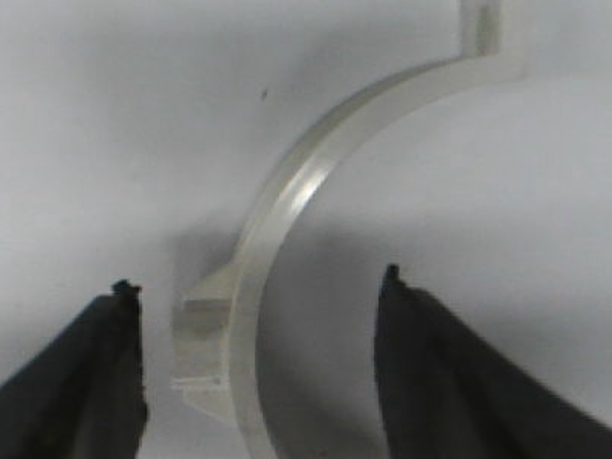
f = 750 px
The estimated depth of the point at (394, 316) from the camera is 12.4 cm.
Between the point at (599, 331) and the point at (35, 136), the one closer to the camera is the point at (35, 136).
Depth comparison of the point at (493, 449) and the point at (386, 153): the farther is the point at (386, 153).
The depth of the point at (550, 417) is 8.5 cm.
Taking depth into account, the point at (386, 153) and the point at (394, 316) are 6.2 cm apart.
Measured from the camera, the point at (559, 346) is 19.4 cm away.
